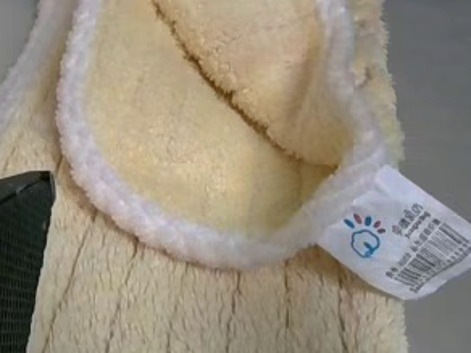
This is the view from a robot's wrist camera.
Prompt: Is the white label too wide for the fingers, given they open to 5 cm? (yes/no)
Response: No.

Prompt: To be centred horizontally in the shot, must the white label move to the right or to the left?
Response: left

